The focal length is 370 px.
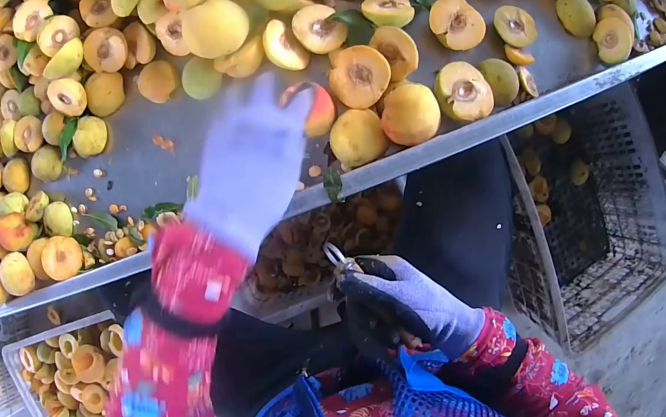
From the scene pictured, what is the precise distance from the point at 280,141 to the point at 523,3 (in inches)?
16.05

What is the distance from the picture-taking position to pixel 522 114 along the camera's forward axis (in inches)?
13.93

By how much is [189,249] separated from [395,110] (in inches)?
9.43

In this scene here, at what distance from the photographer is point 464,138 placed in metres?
0.357

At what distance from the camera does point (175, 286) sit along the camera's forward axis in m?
0.236

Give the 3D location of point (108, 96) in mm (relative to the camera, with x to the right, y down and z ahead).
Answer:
(-297, -152, 406)

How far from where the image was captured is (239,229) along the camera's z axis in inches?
9.57

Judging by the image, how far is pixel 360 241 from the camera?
610mm

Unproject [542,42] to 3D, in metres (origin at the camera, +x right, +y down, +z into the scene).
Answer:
(0.292, -0.211, 0.394)

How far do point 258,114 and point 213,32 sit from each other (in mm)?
145

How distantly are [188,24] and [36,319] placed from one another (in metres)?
1.108

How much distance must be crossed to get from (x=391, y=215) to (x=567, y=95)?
35.6 cm

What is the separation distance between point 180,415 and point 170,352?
0.066 meters

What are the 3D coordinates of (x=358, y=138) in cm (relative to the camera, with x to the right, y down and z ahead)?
(2.7, -7.2, 37.9)

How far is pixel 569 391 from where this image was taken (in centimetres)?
28.4

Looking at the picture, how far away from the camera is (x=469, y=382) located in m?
0.335

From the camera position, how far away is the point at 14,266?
37.0 centimetres

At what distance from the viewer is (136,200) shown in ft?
1.399

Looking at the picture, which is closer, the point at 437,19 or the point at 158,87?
the point at 437,19
